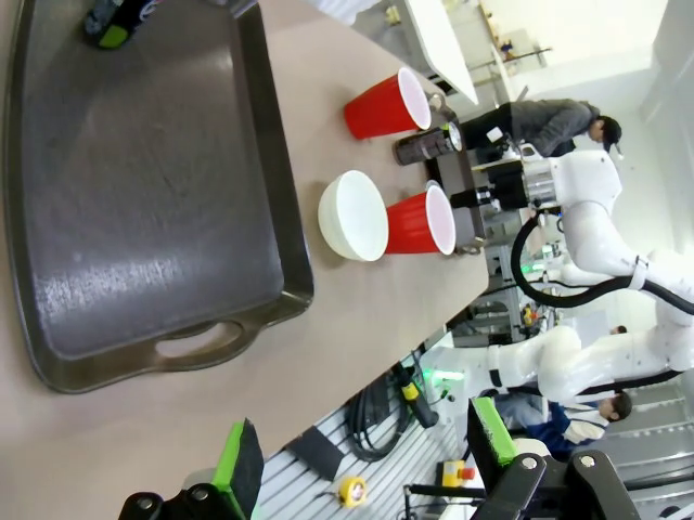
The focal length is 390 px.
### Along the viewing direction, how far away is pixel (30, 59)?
Close to 8.1 inches.

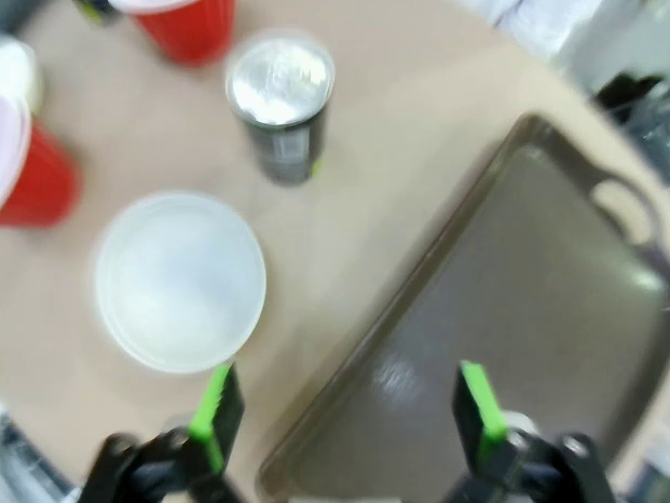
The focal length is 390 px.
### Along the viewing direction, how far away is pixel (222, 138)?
Close to 11.4 inches.

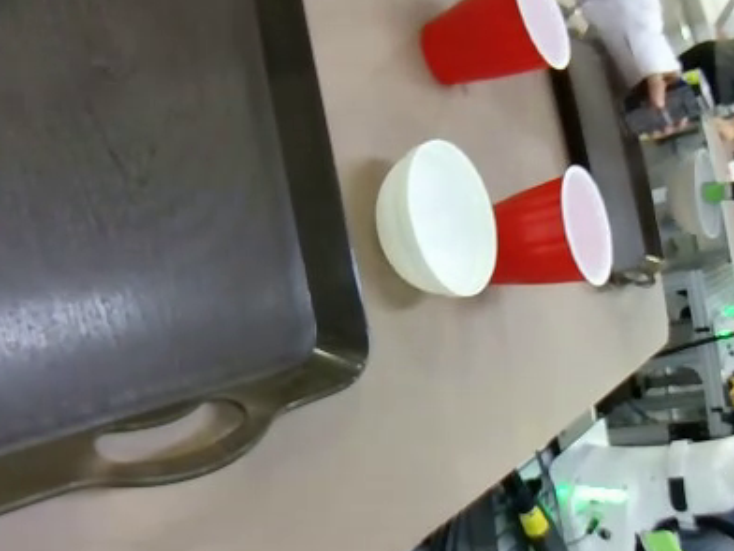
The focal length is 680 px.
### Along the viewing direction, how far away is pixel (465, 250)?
Close to 19.2 inches.

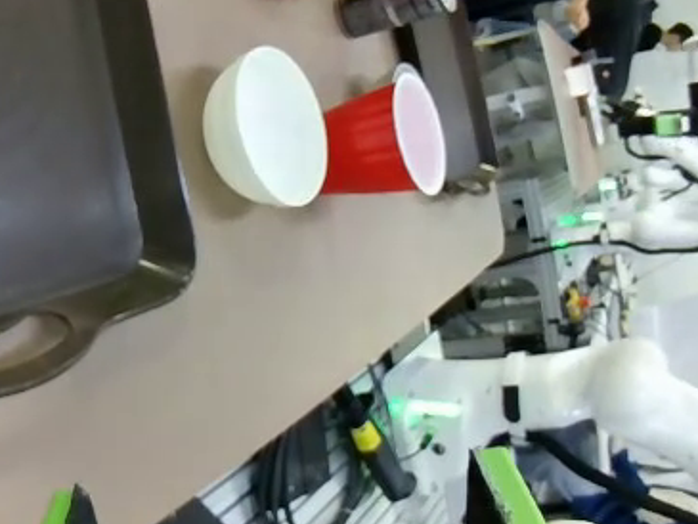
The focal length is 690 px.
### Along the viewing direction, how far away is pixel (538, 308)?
Close to 104.2 inches.

